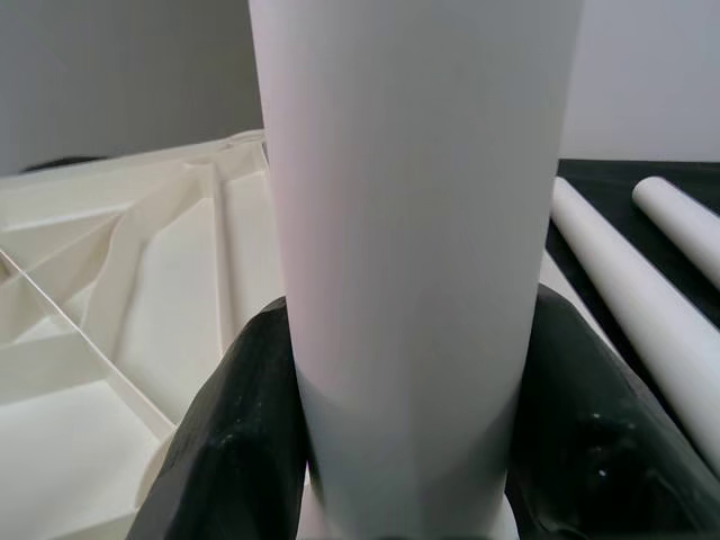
camera range to the leg seen at (416, 225) (m): 0.053
the surface at (515, 349) depth estimate (m): 0.062
distance camera to the surface at (424, 470) (m): 0.063
